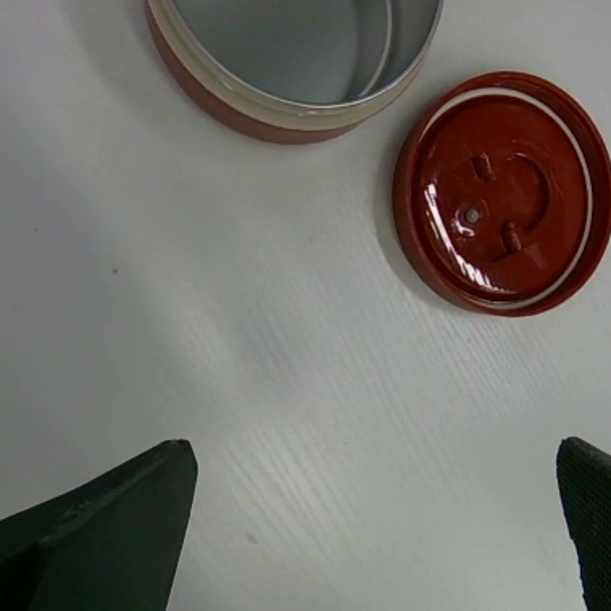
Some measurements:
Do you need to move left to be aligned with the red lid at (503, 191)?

nope

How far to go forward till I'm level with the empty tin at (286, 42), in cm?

20.6 cm

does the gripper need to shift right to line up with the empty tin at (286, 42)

nope

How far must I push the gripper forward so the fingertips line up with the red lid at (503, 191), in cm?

19.3 cm

